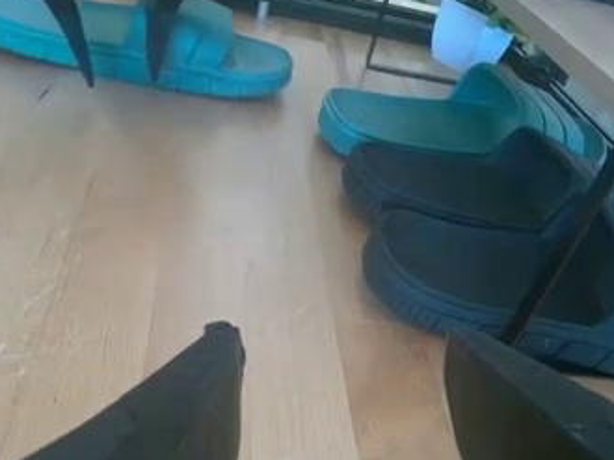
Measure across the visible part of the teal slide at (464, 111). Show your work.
Physical span ≈ 18.9 cm
Edge pixels: (321, 109), (566, 113)
Apparent span = √((566 - 321)² + (113 - 109)²) = 245 px
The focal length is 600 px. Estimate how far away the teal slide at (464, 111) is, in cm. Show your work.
Distance from the camera = focal length · physical span / apparent span = 600 · 18.9 / 245 = 46.3 cm
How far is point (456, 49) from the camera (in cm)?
66.5
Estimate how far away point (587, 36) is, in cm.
31.5
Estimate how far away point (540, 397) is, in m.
0.075
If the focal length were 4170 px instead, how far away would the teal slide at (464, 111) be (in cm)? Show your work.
Distance from the camera = focal length · physical span / apparent span = 4170 · 18.9 / 245 = 321.7 cm
